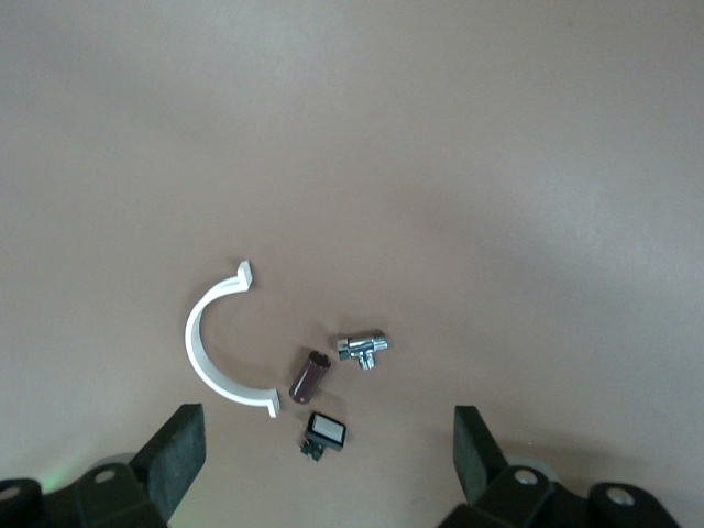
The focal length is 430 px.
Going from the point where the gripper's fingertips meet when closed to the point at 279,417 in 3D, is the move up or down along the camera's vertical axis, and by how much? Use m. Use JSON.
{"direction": "down", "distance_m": 0.133}

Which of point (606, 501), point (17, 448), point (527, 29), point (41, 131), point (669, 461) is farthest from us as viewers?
point (17, 448)

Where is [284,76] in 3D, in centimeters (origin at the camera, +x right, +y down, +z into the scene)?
(-7.1, -19.1, 42.1)

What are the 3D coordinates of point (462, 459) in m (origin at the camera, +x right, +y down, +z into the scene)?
(0.035, 0.063, 0.140)

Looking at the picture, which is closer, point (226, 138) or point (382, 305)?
point (226, 138)

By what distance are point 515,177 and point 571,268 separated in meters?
0.125

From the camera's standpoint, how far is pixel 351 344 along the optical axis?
0.501 meters

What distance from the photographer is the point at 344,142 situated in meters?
0.440

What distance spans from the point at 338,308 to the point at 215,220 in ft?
0.563

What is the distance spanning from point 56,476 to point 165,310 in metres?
0.335

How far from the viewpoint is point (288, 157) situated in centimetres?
44.8

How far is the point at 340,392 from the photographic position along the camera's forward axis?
21.32 inches

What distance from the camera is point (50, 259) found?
1.634 feet

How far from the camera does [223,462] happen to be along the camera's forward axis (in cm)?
58.9

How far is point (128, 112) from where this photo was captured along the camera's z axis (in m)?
0.439

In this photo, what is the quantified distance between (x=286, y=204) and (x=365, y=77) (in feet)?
0.500

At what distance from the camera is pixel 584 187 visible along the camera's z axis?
444mm

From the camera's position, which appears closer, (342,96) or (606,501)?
(606,501)

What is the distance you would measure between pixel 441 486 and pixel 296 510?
212 millimetres

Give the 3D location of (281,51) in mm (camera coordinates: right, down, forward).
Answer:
(-73, -212, 413)

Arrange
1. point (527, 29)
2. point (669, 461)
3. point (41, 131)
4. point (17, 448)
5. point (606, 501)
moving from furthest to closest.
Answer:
point (17, 448) → point (669, 461) → point (41, 131) → point (527, 29) → point (606, 501)

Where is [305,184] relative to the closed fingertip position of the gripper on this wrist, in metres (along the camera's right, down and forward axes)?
(-0.043, -0.152, 0.292)

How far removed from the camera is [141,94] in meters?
0.432

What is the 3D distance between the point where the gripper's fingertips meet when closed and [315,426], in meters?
0.395

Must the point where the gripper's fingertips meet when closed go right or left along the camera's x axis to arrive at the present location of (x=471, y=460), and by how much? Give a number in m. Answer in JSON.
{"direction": "right", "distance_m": 0.044}

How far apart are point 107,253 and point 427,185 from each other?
37.4cm
